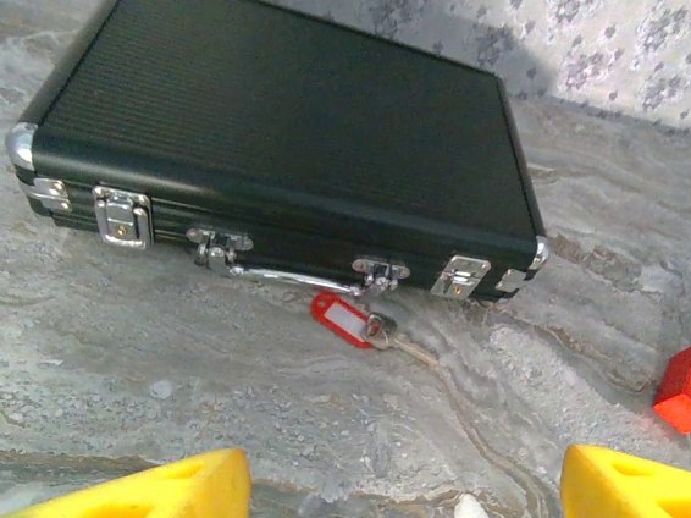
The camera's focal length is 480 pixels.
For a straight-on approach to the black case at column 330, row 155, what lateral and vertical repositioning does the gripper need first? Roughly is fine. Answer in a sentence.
Move 4 cm left and 2 cm up to align with the black case at column 330, row 155.

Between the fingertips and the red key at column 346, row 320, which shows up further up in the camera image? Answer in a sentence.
In the camera image, the red key at column 346, row 320 appears further up.

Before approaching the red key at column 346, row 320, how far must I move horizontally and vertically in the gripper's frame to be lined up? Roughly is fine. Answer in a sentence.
The sideways and vertical offset from the gripper's axis to the red key at column 346, row 320 is 4 cm left and 7 cm down.

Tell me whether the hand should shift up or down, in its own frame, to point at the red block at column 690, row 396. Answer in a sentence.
To aim directly at the red block at column 690, row 396, the end effector must shift, in its own frame, down.

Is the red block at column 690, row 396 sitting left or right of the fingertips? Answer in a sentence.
For the red block at column 690, row 396, it's right.

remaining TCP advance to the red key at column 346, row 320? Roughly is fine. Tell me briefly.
20 cm along the approach axis.

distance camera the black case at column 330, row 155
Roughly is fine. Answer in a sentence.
The depth is 28 cm.

